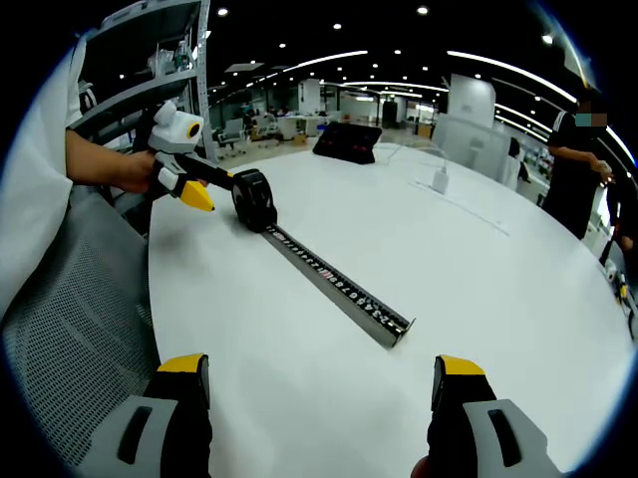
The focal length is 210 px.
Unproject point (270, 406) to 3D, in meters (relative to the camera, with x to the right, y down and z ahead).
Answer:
(-0.037, 0.112, 0.120)

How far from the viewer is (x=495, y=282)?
0.203m

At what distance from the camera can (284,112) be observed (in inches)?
185.40

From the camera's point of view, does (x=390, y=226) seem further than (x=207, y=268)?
Yes

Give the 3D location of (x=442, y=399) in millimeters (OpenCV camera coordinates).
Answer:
(53, 65, 64)

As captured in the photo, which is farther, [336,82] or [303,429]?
[336,82]

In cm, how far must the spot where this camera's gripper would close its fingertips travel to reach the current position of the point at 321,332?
4.9

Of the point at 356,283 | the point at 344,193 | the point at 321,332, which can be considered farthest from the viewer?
the point at 344,193

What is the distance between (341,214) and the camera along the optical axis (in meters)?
0.342

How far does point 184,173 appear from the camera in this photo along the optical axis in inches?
8.33

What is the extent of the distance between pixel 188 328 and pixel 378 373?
18.2cm

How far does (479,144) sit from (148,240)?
1358 mm

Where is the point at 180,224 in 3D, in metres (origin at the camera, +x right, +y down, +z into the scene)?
(-0.276, -0.054, 0.347)

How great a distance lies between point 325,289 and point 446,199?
363mm

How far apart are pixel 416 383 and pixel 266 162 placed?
0.688 metres

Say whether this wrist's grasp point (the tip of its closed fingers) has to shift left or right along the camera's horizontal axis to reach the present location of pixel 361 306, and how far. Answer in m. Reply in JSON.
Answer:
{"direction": "right", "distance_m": 0.033}

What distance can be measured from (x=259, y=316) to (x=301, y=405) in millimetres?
94

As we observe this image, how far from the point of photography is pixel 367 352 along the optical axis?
15.6 cm

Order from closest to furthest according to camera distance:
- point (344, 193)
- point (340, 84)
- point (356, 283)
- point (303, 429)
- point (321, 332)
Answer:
point (303, 429), point (321, 332), point (356, 283), point (344, 193), point (340, 84)

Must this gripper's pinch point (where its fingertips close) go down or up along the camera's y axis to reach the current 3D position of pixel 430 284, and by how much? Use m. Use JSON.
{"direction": "up", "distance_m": 0.026}

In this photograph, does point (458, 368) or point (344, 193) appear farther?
point (344, 193)

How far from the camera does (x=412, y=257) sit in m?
0.250

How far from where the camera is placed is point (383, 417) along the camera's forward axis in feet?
0.363

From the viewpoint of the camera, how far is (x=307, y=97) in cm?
450.5

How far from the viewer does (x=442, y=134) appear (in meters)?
0.890

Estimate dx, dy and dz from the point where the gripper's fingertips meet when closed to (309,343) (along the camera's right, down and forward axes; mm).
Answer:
(-14, 14, 39)

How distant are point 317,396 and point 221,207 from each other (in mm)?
380
